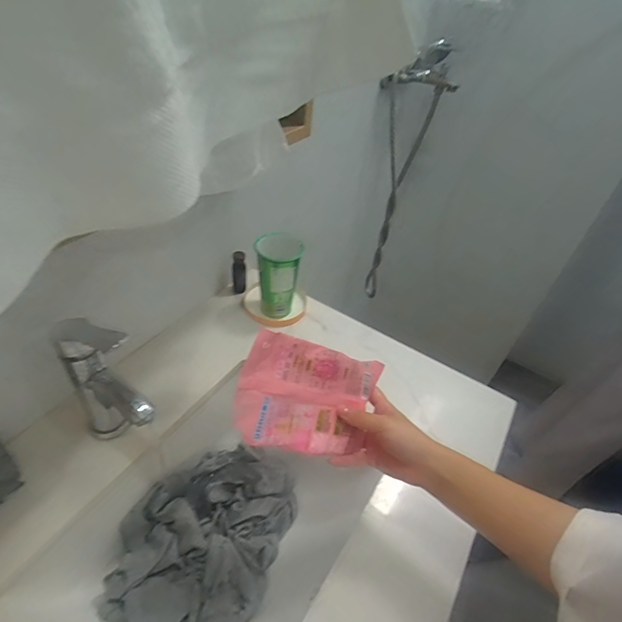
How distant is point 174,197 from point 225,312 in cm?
42.3

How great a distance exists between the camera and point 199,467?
611 millimetres

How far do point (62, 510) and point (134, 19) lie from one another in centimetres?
51.5

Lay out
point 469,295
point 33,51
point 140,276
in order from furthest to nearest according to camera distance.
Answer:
point 469,295, point 140,276, point 33,51

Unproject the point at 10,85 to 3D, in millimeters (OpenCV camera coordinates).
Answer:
(-158, -119, 210)

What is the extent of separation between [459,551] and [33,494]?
19.97 inches

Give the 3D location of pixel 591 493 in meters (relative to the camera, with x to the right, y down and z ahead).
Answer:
(0.943, 0.614, 1.341)

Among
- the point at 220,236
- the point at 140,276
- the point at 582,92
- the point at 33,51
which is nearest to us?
the point at 33,51

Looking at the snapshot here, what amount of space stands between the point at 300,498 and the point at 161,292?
396mm

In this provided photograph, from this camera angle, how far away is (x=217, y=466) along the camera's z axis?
2.056 feet

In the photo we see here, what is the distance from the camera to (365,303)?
4.781 ft

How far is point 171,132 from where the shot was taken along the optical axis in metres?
0.280

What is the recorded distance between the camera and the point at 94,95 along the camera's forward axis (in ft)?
0.767

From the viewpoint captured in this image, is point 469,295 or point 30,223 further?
point 469,295

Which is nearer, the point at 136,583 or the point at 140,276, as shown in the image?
the point at 136,583

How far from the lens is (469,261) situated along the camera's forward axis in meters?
1.397

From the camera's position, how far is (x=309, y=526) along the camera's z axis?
571mm

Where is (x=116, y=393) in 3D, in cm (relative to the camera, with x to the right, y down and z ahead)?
(-21.9, 9.2, 44.9)

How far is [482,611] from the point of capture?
3.882 feet

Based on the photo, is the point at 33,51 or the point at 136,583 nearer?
the point at 33,51

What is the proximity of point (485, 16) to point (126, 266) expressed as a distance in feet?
3.371

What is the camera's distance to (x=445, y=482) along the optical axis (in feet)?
1.310

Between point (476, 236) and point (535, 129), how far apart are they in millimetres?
359
